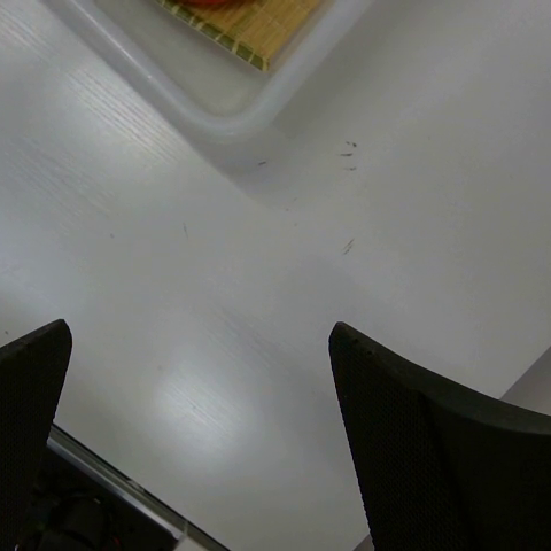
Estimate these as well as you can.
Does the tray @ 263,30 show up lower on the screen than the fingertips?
no
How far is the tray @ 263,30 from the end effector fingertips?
331 mm
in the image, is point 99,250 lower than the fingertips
no
